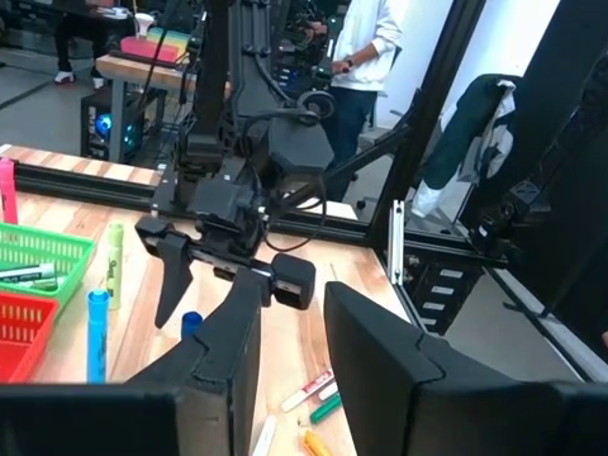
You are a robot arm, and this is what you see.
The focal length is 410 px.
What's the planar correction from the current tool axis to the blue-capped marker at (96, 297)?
15.2 centimeters left, 12.0 centimeters down.

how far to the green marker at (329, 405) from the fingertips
Approximately 37.9 centimeters.

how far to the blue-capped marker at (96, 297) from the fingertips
Approximately 29.2 centimeters.

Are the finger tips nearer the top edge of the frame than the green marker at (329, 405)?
Yes.

